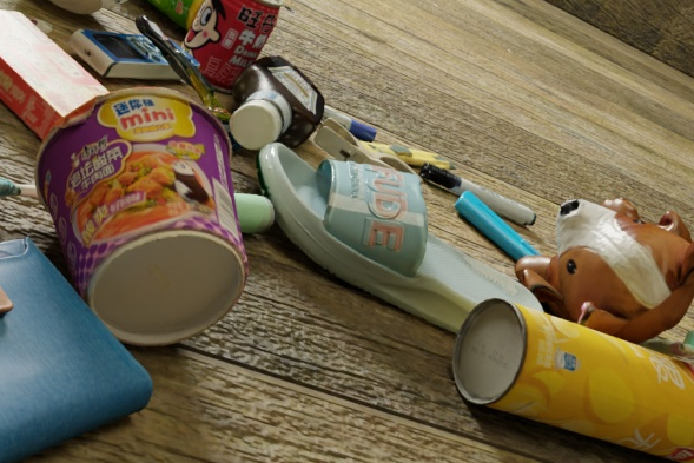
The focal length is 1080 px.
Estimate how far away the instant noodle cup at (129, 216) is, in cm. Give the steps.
Edge pixels: (140, 87), (140, 346)
Physical span across the line of sight ≈ 13.6 cm
Span in pixels = 346 - 87 = 259 px
Distance = focal length · physical span / span in pixels = 1080 · 13.6 / 259 = 56.7 cm
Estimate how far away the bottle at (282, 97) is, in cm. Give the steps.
Edge pixels: (230, 115), (323, 114)
Physical span across the line of sight ≈ 7.7 cm
Span in pixels = √((323 - 230)² + (115 - 114)²) = 93 px
Distance = focal length · physical span / span in pixels = 1080 · 7.7 / 93 = 89.4 cm
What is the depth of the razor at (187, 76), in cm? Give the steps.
Edge pixels: (141, 16), (229, 119)
Physical span across the line of sight ≈ 10.9 cm
Span in pixels = √((229 - 141)² + (119 - 16)²) = 135 px
Distance = focal length · physical span / span in pixels = 1080 · 10.9 / 135 = 87.2 cm
